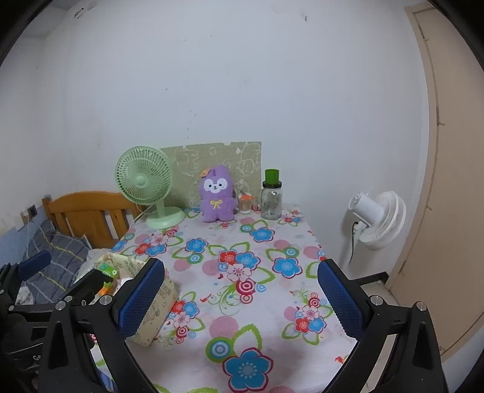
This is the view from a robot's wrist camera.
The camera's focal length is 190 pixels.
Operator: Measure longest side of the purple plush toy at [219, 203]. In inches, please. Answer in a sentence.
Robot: Lengthwise, the purple plush toy at [219, 203] comes in at around 8.8 inches.
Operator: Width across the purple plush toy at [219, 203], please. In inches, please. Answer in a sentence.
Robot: Width-wise, the purple plush toy at [219, 203] comes in at 5.1 inches.
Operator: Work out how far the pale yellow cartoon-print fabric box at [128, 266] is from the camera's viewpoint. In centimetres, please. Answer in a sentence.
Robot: The pale yellow cartoon-print fabric box at [128, 266] lies at roughly 37.2 centimetres from the camera.
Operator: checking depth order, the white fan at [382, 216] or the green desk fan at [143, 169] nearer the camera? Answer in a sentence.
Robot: Of the white fan at [382, 216] and the green desk fan at [143, 169], the shallower in depth is the green desk fan.
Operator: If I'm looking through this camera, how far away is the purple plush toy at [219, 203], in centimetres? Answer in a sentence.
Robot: The purple plush toy at [219, 203] sits 70.7 centimetres from the camera.
